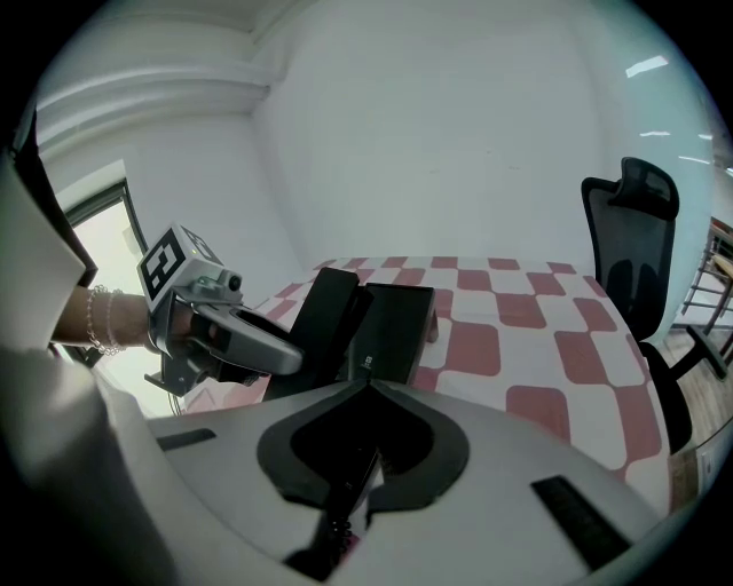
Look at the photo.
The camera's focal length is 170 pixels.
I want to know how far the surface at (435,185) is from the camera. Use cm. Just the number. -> 79.5
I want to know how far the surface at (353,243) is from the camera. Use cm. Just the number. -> 122.2
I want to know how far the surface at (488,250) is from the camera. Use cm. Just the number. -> 84.3
